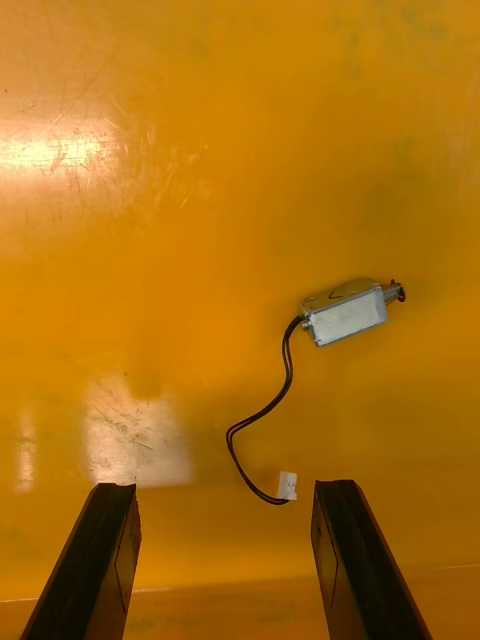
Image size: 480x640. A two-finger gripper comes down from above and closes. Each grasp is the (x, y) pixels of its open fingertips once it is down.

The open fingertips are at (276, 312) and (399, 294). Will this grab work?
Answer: Yes

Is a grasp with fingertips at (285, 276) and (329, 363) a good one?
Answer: Yes

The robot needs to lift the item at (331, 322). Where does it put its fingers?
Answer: [[319, 253], [354, 358]]

